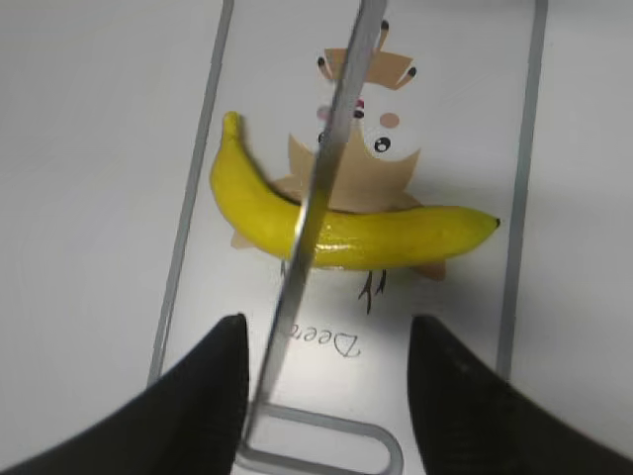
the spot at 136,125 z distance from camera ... 35.1 cm
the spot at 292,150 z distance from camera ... 32.8 cm
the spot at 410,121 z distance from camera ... 32.2 cm
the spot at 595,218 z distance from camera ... 30.6 cm
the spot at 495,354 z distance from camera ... 29.8 cm
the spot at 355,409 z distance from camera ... 30.2 cm
